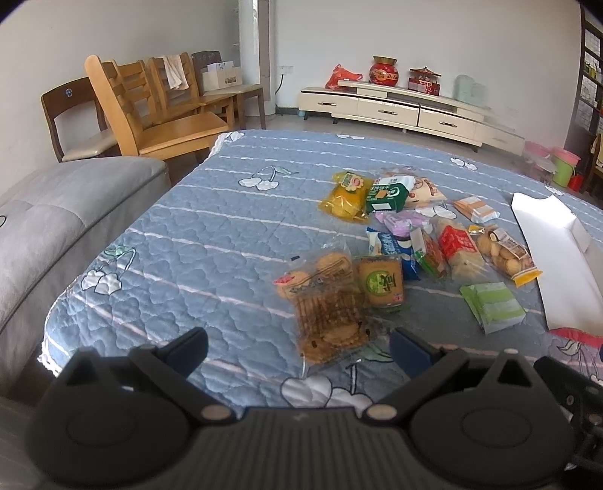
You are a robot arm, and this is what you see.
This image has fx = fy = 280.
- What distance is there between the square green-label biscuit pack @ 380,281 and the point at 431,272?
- 0.067 m
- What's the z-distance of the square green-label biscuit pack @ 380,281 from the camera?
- 0.262 m
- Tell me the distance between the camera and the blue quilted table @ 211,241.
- 0.345 m
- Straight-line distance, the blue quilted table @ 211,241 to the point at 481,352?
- 0.332 m
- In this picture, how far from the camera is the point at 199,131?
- 0.944 m
